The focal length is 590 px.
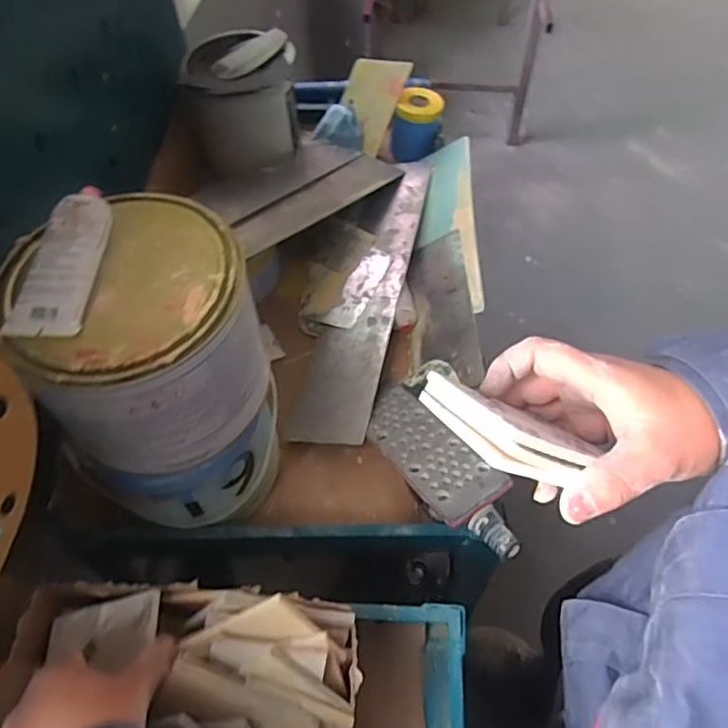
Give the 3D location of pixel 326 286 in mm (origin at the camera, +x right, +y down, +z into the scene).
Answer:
(-48, -101, 738)

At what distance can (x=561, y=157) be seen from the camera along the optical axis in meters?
1.867

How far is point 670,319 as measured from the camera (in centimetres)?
177.2

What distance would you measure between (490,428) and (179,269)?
0.756 feet

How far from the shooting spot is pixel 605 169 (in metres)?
1.841

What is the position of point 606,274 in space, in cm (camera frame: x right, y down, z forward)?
(73.4, -27.7, 175.7)

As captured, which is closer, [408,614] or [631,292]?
[408,614]

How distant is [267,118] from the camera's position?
0.786 metres

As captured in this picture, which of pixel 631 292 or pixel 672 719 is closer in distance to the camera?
pixel 672 719

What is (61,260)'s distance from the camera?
373 millimetres

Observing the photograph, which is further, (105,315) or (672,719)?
(105,315)

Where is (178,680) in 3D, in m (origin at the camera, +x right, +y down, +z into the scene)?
(-0.116, 0.195, 0.387)

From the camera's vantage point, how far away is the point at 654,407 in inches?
12.22

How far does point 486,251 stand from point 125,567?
137.4 cm

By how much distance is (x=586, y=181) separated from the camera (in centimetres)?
184.0

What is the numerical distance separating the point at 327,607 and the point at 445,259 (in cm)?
44.1

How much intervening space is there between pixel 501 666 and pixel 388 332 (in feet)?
2.423

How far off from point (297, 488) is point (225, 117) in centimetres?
50.4

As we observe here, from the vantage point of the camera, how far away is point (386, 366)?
680 millimetres

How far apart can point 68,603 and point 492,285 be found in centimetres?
145.5

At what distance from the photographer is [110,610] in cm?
45.4

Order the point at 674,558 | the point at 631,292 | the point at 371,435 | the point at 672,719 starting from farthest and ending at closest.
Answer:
the point at 631,292
the point at 371,435
the point at 674,558
the point at 672,719

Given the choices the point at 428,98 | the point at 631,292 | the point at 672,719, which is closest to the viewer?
the point at 672,719
